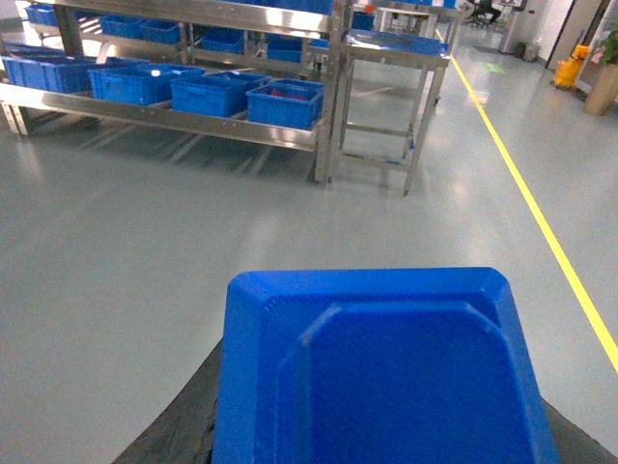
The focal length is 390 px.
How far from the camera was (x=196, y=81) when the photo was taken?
2.371m

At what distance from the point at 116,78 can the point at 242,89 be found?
67.5 centimetres

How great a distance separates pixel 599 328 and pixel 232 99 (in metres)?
2.083

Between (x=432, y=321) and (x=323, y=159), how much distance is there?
2256 mm

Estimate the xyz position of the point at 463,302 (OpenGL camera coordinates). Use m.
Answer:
(0.023, -0.010, -0.063)

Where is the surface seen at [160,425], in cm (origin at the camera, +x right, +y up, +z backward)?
(-2.7, -3.1, -6.5)

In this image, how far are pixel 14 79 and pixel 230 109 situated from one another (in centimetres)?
122.6

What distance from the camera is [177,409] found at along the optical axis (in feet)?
0.222

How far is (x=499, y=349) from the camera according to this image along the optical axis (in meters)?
0.062

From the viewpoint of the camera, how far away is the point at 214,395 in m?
0.067

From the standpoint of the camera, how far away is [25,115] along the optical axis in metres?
2.452

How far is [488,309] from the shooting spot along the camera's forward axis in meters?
0.065

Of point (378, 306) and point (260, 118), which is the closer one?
point (378, 306)

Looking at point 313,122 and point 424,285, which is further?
point 313,122

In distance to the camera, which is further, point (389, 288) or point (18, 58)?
point (18, 58)

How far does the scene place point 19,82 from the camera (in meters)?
2.180

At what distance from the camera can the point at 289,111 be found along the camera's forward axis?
2032 millimetres

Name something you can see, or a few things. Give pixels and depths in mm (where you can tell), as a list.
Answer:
- blue bin [213,96]: 2077 mm
- bottom shelf [145,113]
